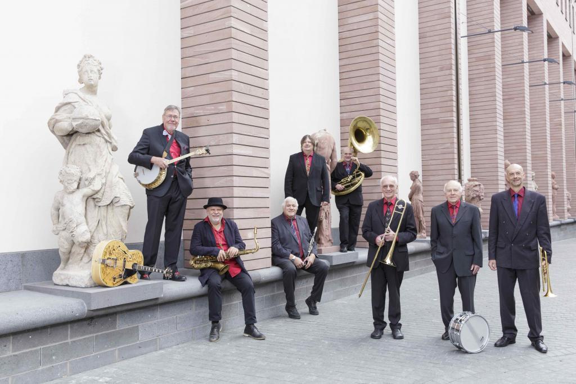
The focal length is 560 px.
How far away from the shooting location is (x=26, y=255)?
5695 mm

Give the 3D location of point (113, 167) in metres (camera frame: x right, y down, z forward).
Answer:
(-1.79, -0.25, 5.71)

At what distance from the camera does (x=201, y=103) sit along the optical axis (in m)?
7.30

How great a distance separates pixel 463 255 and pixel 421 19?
419 inches

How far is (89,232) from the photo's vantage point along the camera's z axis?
5379 mm

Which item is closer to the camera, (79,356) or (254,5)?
(79,356)

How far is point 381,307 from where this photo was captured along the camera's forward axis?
6.26m

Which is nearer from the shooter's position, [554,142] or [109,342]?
[109,342]

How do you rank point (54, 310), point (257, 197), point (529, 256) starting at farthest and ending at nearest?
point (257, 197), point (529, 256), point (54, 310)

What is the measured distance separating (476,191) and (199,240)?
9797 mm

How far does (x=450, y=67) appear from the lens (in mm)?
14555

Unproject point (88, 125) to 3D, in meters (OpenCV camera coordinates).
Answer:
(-1.97, -0.66, 5.49)

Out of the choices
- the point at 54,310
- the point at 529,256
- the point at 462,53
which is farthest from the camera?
the point at 462,53

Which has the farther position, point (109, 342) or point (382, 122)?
point (382, 122)

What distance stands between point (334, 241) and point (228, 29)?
5.23 m

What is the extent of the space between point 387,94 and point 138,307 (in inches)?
308

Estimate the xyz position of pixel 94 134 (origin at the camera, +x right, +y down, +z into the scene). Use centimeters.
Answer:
(-197, -58, 565)

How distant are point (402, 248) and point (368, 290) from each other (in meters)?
3.80

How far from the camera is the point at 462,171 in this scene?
14.9 m

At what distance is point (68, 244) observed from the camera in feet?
17.6

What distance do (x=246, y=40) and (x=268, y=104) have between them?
0.91m

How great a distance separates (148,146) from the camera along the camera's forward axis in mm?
6266

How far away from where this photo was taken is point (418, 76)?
14.9m
